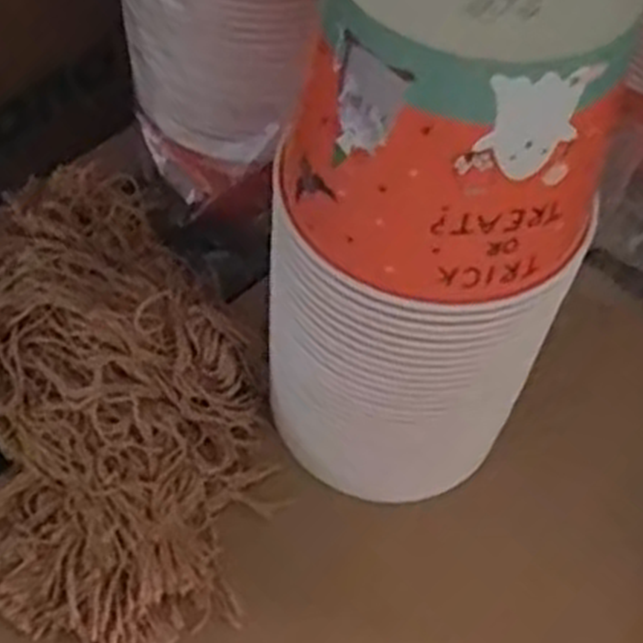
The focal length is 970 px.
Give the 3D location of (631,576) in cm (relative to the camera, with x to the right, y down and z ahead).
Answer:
(19.4, 15.9, 61.9)

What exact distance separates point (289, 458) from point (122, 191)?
228 millimetres

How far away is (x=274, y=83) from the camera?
564 millimetres

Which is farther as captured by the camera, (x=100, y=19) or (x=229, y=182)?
(x=100, y=19)

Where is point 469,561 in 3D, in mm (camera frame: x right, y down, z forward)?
(95, 153, 631)

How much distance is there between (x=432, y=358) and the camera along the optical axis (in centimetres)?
57.4

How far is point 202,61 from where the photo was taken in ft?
1.834

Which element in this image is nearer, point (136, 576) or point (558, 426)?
point (136, 576)

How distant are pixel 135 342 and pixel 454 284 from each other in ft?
0.845

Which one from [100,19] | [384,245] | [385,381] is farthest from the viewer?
[100,19]

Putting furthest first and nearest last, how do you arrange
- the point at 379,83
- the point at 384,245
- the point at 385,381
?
the point at 385,381, the point at 384,245, the point at 379,83

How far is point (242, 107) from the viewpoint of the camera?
1.903 feet

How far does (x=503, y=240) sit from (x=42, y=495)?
1.129 feet

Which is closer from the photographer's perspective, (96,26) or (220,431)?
(220,431)

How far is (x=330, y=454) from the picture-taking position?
623 mm

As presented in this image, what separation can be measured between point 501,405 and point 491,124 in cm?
27.6

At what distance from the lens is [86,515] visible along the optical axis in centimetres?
59.3

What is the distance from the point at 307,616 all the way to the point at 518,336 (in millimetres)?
215

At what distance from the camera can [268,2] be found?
0.510 metres

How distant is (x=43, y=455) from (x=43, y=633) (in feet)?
0.347

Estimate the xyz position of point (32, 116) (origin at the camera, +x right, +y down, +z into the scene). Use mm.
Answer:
(-261, -185, 862)

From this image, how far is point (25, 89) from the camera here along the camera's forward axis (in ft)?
2.745

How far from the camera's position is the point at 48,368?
0.620 metres
